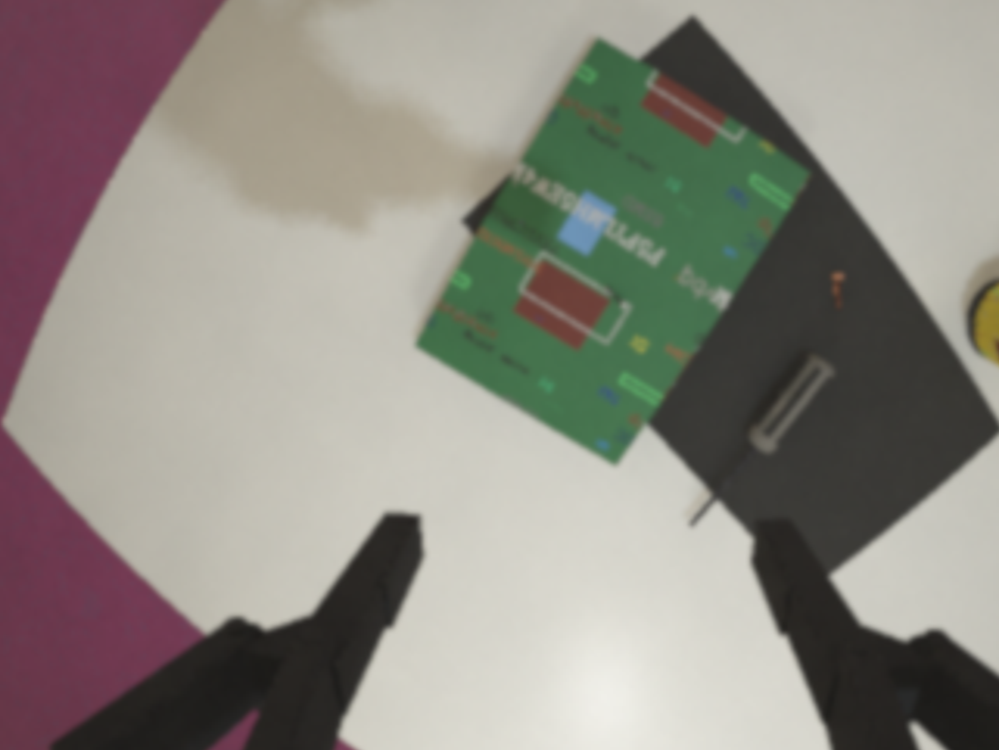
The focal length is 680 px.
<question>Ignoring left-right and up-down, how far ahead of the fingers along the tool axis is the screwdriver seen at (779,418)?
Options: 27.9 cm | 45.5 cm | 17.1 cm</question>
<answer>27.9 cm</answer>
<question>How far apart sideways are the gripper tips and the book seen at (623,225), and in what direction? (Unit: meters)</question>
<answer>0.020 m to the right.</answer>
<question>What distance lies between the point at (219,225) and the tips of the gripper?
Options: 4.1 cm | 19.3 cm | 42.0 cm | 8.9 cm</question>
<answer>42.0 cm</answer>
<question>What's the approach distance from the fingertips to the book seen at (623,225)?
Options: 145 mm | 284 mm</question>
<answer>284 mm</answer>
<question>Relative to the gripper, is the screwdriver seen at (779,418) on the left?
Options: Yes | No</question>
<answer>No</answer>
